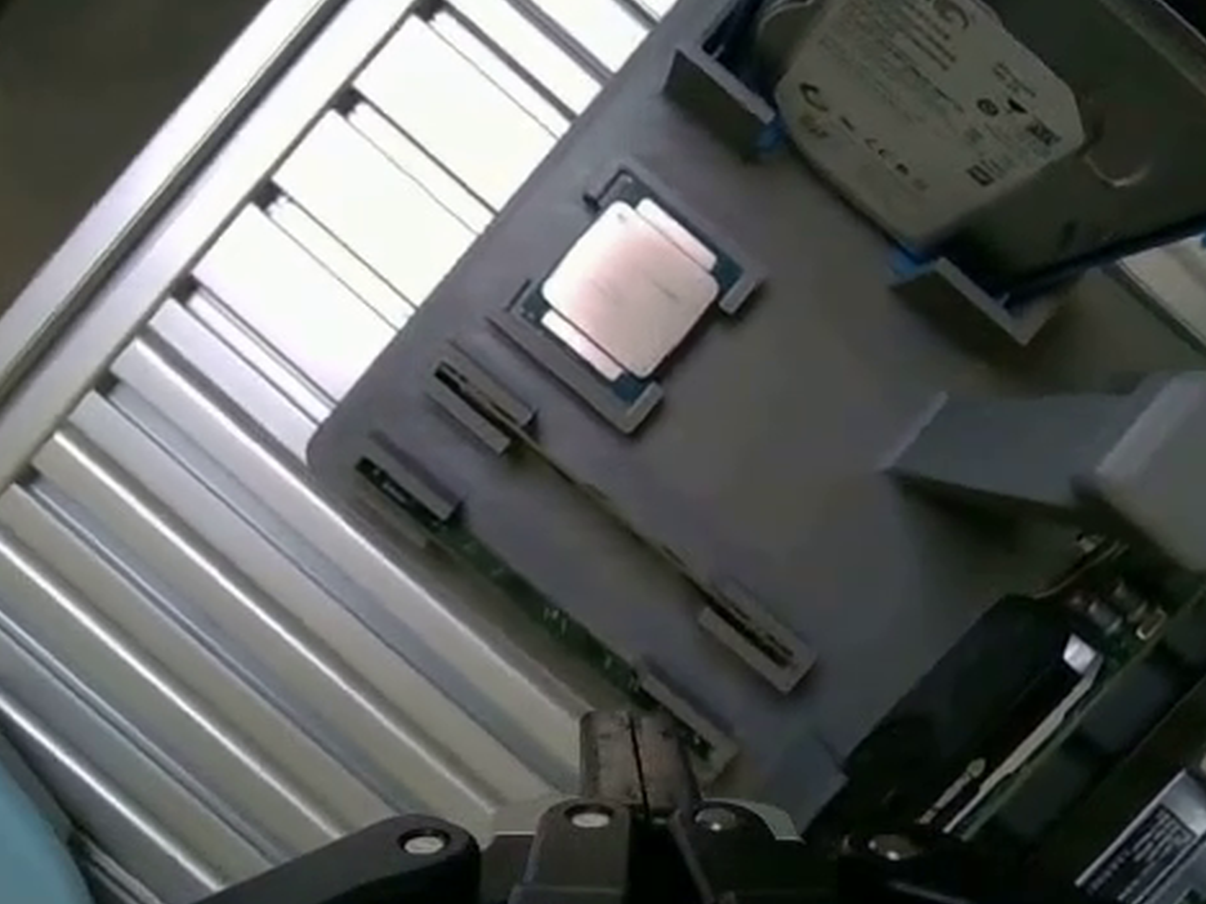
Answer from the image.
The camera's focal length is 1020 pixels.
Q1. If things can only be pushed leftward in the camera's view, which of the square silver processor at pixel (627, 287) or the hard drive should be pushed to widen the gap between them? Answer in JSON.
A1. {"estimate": "the square silver processor"}

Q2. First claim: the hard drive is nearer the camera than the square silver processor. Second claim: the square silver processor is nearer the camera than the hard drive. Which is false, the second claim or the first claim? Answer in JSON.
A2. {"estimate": "the second claim"}

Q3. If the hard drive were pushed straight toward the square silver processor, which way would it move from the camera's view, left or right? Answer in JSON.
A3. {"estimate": "left"}

